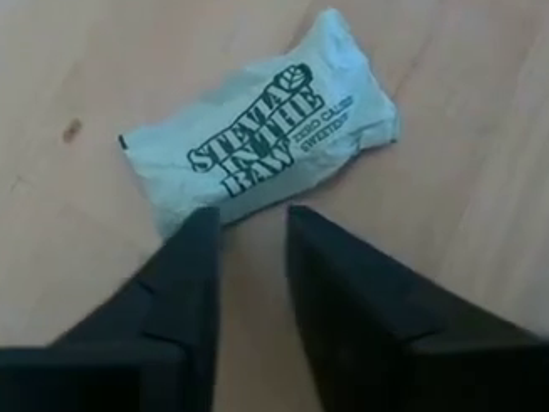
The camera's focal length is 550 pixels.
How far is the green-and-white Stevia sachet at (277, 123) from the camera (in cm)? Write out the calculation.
Real span ≈ 5.3 cm
Opposite edges: (150, 199), (370, 69)
Apparent span = √((370 − 150)² + (199 − 69)²) = 256 px
Depth = focal length × real span / apparent span = 550 × 5.3 / 256 = 11.4 cm
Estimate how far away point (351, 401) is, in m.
0.07
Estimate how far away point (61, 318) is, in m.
0.12
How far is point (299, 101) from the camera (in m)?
0.11
